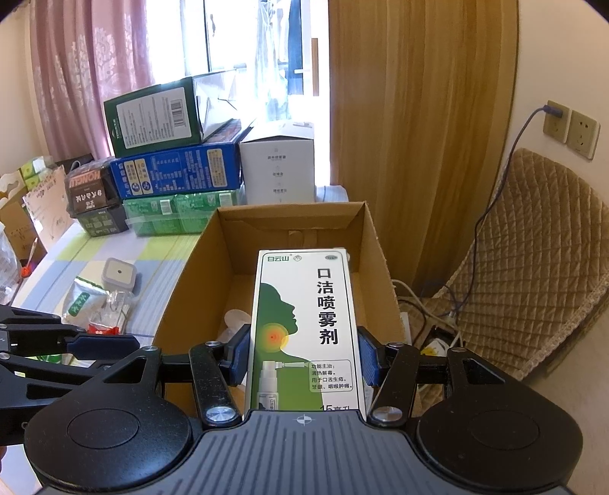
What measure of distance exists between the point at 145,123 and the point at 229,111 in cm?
19.9

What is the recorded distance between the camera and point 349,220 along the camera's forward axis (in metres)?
0.384

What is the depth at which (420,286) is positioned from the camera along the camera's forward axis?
93.1 centimetres

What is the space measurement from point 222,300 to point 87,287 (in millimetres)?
273

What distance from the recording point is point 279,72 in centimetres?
165.2

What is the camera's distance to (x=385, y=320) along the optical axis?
27.2 centimetres

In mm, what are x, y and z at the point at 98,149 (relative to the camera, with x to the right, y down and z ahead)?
(-1209, -673, 1272)

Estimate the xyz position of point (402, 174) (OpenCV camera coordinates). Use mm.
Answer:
(253, -227, 672)

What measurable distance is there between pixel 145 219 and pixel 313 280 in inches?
20.36

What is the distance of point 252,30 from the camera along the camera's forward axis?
135.4 cm

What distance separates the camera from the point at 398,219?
0.760 meters

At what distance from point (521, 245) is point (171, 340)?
2.242 feet

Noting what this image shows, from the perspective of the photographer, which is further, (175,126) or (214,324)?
(175,126)

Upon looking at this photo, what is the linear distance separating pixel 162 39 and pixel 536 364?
6.371 ft

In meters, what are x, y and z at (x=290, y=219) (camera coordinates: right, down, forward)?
(-0.016, -0.060, 0.386)

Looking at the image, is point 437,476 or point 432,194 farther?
point 432,194

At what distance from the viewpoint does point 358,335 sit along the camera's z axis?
0.123 meters

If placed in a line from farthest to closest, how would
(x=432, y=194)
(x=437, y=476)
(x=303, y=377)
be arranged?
(x=432, y=194) → (x=303, y=377) → (x=437, y=476)

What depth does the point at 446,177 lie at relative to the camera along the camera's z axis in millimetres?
673

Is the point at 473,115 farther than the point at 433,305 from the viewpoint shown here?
No

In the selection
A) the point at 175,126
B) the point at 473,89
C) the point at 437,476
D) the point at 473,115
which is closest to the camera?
the point at 437,476

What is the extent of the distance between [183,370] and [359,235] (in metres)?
0.348

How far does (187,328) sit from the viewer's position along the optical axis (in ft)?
0.913
